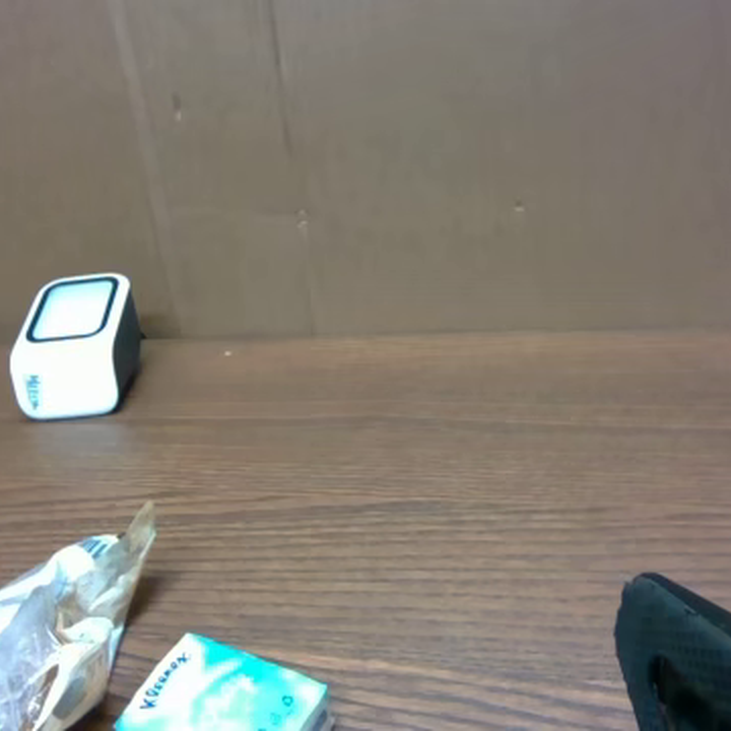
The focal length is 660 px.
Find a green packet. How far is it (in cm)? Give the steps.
Pixel: (214, 689)
Edge pixels: (145, 682), (321, 682)
Size in the image = 321 - 145 = 176 px
Physical size ≈ 7.5 cm
Depth = focal length · physical size / size in the image = 660 · 7.5 / 176 = 28.1 cm
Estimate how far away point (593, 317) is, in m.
0.583
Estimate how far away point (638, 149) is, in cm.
51.5
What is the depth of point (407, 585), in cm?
34.2
